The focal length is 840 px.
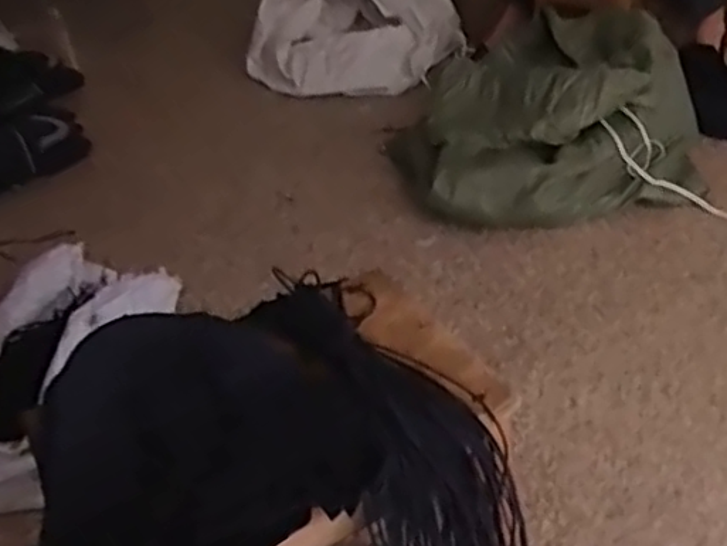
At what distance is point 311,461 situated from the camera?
0.567 meters

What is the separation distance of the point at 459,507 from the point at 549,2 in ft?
4.030

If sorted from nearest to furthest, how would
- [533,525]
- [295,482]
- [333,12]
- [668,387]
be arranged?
1. [295,482]
2. [533,525]
3. [668,387]
4. [333,12]

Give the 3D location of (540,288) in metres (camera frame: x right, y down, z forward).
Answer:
(0.276, 0.024, 1.285)

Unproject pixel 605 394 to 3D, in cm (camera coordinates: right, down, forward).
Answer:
(32.7, 16.5, 111.4)

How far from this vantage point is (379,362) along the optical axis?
0.630 metres

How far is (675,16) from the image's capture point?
1.720m

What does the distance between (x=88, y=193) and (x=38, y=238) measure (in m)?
0.119

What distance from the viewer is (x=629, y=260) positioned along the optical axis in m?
1.323

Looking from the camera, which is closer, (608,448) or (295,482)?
(295,482)

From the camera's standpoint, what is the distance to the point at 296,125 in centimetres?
174.7

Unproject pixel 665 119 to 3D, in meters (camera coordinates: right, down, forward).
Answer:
(0.520, -0.263, 1.404)

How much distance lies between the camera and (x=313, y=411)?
0.605m

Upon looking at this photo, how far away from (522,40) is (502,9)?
269mm

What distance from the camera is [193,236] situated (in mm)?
1502

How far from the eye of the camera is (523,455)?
106.0 cm

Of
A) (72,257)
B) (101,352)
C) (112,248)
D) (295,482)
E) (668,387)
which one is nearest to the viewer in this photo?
(295,482)

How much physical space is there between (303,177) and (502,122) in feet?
1.616

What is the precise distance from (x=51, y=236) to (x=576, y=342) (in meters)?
0.914

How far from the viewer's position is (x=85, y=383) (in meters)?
0.640

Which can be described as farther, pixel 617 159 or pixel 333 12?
pixel 333 12

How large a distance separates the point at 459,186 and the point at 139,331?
820 mm
